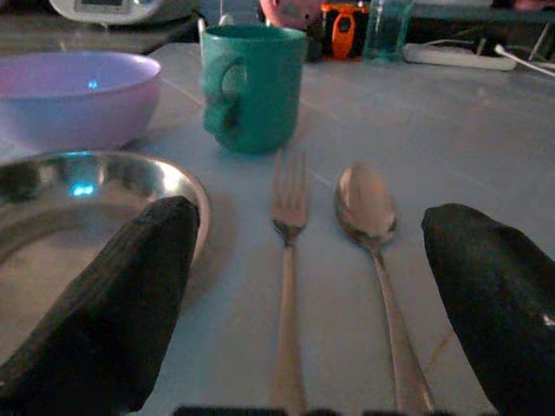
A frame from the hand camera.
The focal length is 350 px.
What is the depth value of pixel (466, 191) (cm)? No need to be exact. Don't use digits.
Answer: Twenty-six centimetres
So how far is pixel (466, 191) from pixel (388, 372) (cm)? No need to be exact. Don't use digits.
Answer: Seventeen centimetres
Determine the distance from pixel (308, 367) to pixel (296, 149). Use cm. No need to be exact. Don't use digits.
Answer: Twenty centimetres
Can you measure pixel (249, 127) to pixel (244, 353) (cm)? No need to be exact. Don't use digits.
Answer: Seventeen centimetres
Along the viewing direction, how far away is pixel (244, 353) (cm)? No need to be exact. Don't use digits.
Answer: Fifteen centimetres
Can you tell how far pixel (296, 149) is from the camera (cm)? No need to be exact. Don't use digits.
Answer: Thirty-one centimetres
What's the distance to pixel (247, 189) from the camera position (cm)? No need to be exact. Don't use digits.
Answer: Twenty-five centimetres
